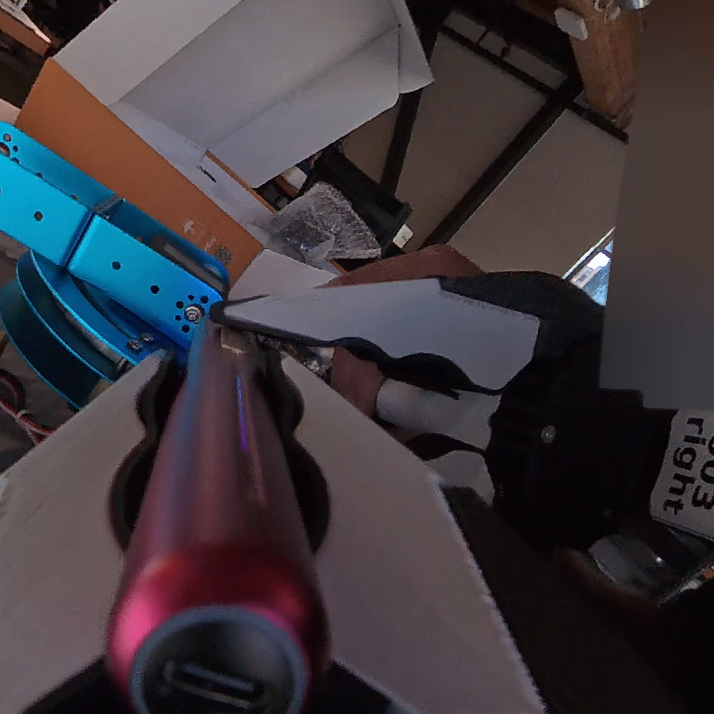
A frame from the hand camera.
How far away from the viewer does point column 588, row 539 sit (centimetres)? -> 23.5 cm
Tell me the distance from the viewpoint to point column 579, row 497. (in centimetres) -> 23.0 cm
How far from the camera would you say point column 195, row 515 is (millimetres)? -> 61 mm
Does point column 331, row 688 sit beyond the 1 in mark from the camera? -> yes
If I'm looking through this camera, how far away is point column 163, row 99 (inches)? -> 28.7 in
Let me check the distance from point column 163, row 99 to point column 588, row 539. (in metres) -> 0.680 m
